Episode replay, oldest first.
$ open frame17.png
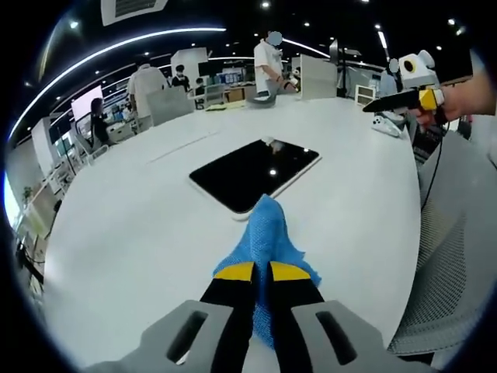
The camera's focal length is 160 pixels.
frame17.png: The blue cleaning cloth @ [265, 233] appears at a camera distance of 13 cm.
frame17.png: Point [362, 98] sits 102 cm from the camera.
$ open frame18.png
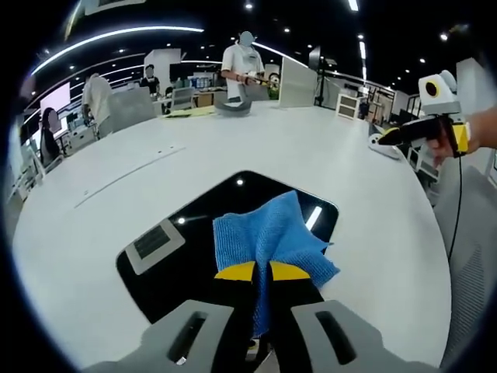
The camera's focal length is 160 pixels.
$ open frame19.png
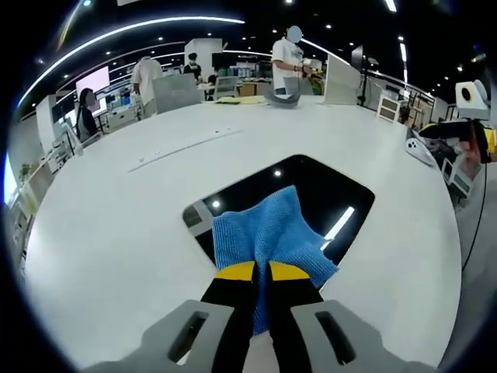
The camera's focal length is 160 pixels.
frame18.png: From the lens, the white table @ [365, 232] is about 17 cm away.
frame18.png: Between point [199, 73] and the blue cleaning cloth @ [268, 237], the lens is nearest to the blue cleaning cloth @ [268, 237].
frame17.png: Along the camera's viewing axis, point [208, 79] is 333 cm out.
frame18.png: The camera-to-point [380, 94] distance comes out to 389 cm.
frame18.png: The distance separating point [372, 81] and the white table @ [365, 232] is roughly 706 cm.
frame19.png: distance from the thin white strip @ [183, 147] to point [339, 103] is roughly 120 cm
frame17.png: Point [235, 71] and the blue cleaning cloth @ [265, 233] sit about 695 cm from each other.
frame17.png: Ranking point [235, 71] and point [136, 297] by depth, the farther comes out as point [235, 71].
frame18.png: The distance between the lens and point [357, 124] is 91 cm.
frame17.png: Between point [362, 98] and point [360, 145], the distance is 110 cm.
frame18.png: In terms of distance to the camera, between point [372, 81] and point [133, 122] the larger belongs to point [372, 81].
